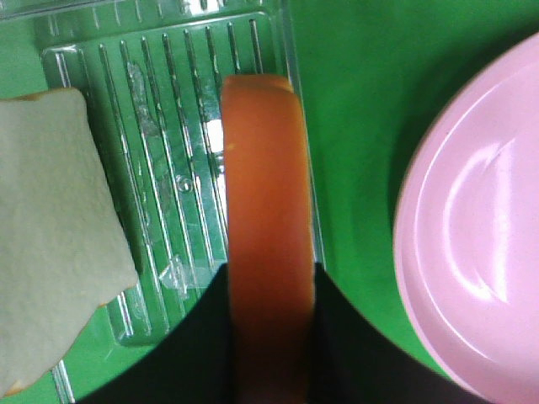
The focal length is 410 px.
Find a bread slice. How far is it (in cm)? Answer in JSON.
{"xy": [66, 261], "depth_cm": 17.5}
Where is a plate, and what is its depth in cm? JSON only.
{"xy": [466, 223], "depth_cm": 21.7}
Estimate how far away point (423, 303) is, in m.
0.213
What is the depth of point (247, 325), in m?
0.085
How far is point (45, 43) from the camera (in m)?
0.211
